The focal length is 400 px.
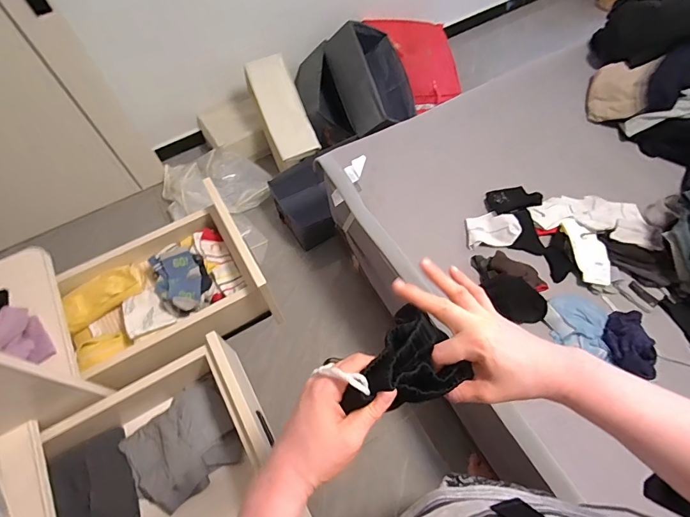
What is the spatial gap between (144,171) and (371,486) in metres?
1.608

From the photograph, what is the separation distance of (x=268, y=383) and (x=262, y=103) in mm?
1113

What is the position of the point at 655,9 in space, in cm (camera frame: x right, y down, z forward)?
(99.8, -80.1, 129.1)

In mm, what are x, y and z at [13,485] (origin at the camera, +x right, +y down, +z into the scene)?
(-510, 350, 619)

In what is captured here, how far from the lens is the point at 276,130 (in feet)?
5.427

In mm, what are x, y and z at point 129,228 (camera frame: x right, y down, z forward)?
(-1040, -146, 1939)

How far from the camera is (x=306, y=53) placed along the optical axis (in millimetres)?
2136

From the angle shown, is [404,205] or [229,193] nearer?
[404,205]

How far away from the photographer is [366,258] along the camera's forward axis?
1.318 metres

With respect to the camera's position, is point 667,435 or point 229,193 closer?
point 667,435

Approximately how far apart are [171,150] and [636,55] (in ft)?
6.211

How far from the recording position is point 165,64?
1741 millimetres

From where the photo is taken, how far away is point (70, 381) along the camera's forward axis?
69.5 cm

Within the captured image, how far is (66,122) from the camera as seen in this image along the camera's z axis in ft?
5.024

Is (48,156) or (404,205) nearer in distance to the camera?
(404,205)

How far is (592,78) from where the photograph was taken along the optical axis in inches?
54.74

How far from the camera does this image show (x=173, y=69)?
5.808 ft

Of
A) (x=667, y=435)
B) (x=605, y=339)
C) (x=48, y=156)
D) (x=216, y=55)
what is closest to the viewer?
(x=667, y=435)

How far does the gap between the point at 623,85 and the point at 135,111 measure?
1.843 metres

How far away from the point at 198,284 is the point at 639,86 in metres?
1.389

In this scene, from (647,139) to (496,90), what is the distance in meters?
0.480

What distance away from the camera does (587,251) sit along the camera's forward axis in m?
1.072

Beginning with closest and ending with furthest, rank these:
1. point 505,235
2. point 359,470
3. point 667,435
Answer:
point 667,435, point 505,235, point 359,470
